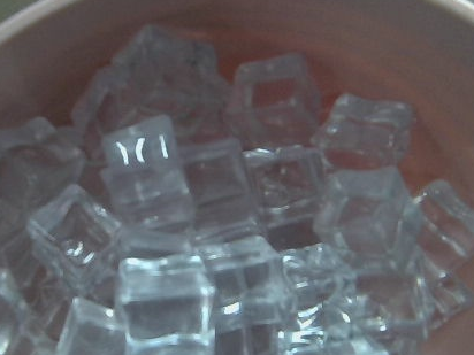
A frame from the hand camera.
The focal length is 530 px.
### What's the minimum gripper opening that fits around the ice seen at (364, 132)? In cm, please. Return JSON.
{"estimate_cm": 2.7}

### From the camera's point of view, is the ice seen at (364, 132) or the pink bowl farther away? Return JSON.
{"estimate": "ice"}

